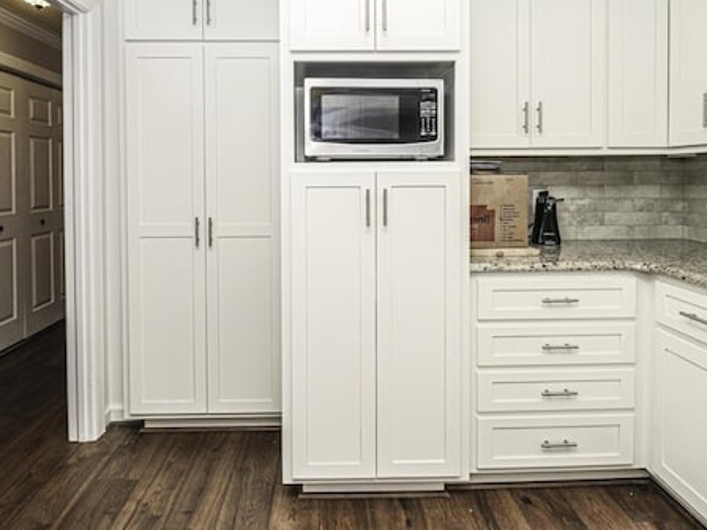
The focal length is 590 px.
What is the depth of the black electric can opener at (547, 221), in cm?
282.8
